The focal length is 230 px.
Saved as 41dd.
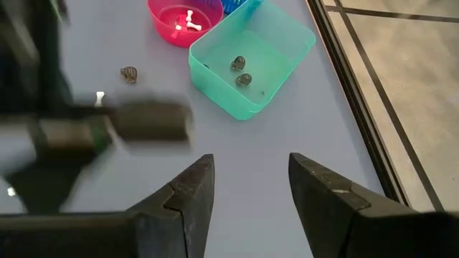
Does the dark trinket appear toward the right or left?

left

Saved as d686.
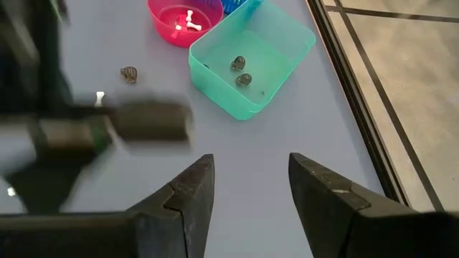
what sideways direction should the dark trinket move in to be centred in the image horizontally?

right

